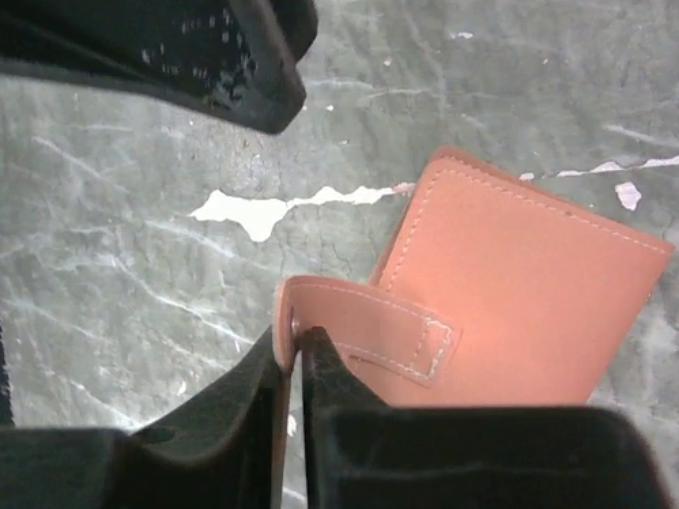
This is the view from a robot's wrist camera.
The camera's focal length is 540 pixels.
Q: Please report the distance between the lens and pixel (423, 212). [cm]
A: 15.9
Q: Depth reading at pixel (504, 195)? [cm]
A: 15.5
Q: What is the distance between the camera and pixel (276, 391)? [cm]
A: 9.7
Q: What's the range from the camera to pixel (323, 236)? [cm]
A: 19.6
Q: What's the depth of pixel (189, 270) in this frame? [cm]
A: 20.9
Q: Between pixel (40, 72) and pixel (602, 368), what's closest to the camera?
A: pixel (40, 72)
